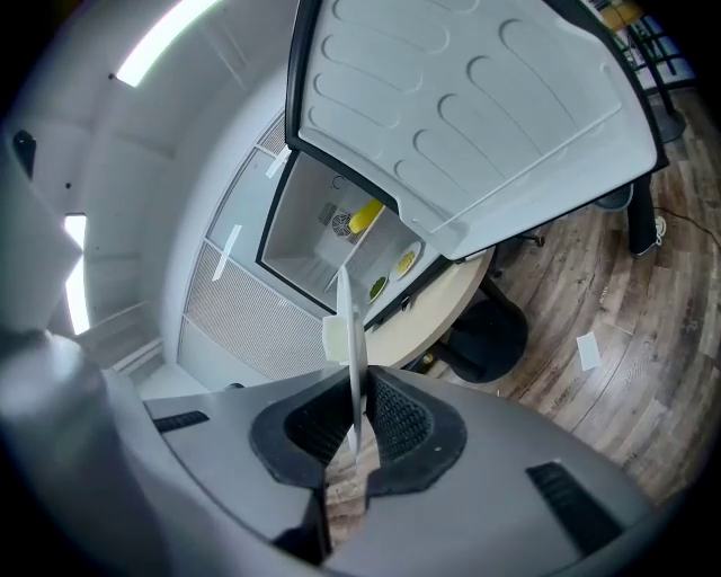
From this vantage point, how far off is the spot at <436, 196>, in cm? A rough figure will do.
25 cm
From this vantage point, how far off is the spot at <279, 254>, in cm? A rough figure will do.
57 cm
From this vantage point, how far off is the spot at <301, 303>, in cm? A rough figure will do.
161 cm
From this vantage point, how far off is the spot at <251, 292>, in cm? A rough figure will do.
157 cm
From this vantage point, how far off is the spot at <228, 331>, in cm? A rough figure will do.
167 cm
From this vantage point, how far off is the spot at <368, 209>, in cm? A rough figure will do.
45 cm
